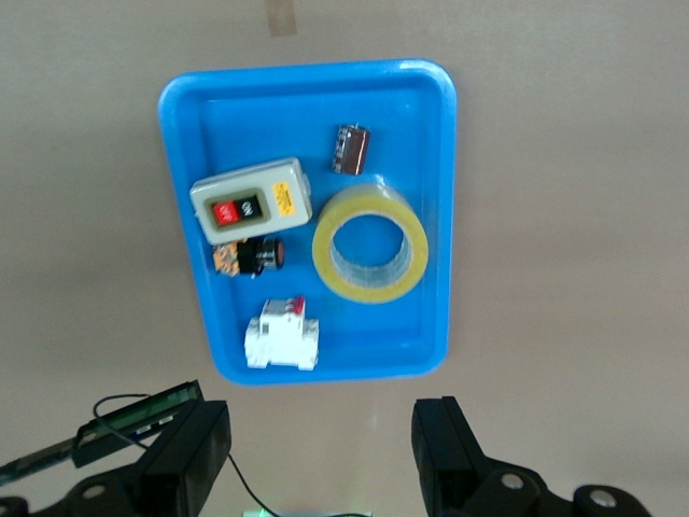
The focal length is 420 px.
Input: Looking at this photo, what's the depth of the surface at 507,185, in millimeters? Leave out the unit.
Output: 417
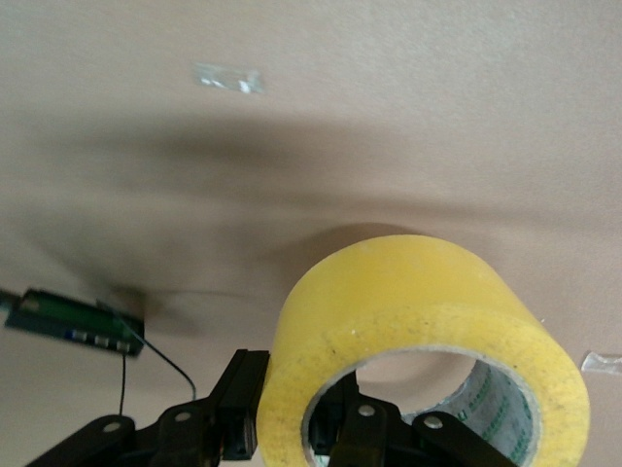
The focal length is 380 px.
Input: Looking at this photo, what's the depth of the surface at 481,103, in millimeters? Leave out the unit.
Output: 159
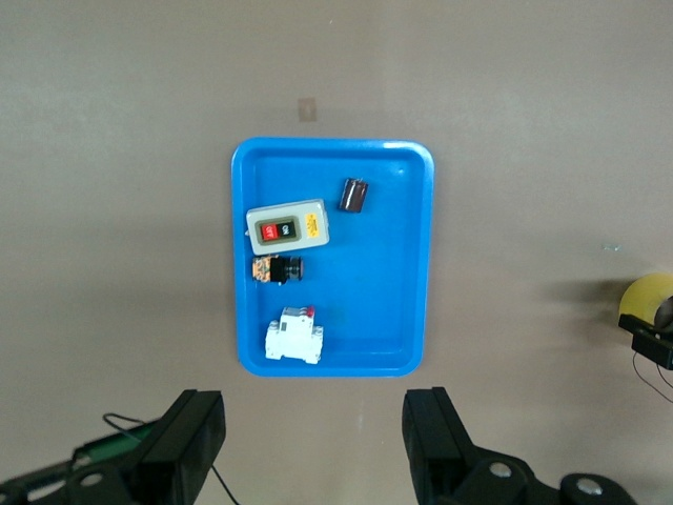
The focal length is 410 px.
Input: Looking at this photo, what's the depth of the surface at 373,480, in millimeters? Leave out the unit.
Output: 662
